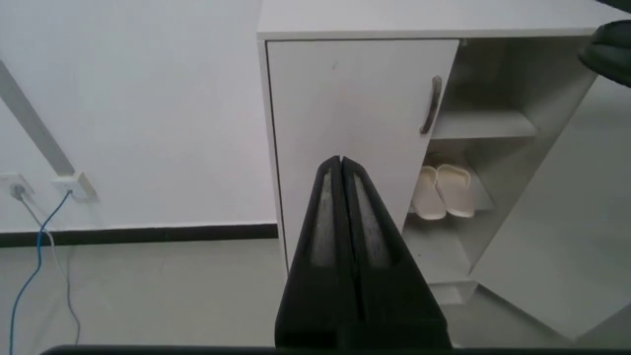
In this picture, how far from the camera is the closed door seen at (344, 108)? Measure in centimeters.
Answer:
45.3 cm.
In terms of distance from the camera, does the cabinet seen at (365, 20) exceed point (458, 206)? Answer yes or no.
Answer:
No.
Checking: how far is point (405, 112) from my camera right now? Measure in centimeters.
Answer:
46.6 cm.
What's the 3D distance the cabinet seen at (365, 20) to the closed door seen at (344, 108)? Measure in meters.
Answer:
0.114 m.
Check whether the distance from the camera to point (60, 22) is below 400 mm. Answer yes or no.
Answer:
No.
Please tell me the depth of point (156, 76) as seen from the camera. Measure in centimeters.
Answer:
69.1 cm.
